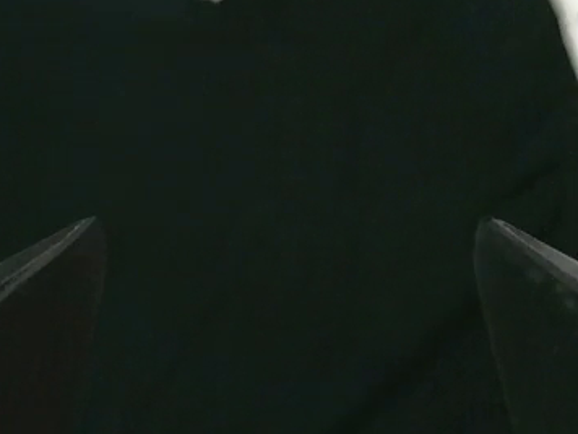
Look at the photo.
<question>How far is the black cloth at x=293, y=148 from me, looking through this camera? Roughly is fine. Tell me briefly.</question>
<answer>From where the picture was taken, the black cloth at x=293, y=148 is about 37 cm away.</answer>
